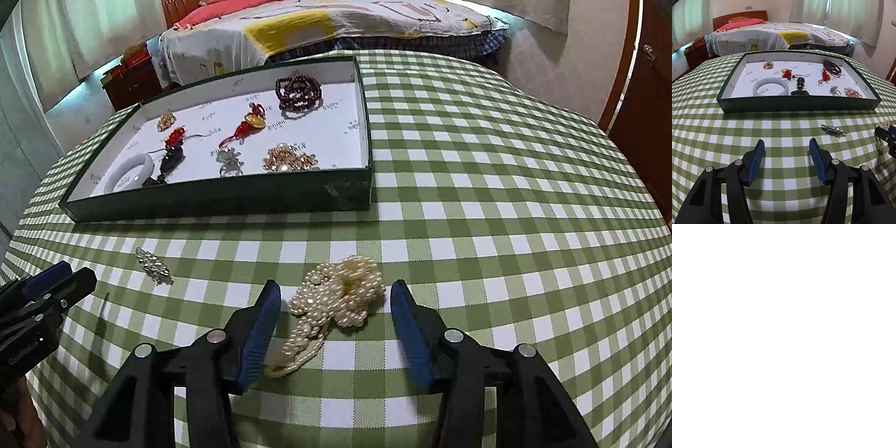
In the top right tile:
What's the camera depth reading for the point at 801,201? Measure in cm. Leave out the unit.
8.8
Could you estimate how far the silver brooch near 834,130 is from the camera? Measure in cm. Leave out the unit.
14.5
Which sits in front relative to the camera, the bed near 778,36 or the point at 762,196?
point at 762,196
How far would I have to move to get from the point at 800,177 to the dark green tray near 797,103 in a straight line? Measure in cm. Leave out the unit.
10.5
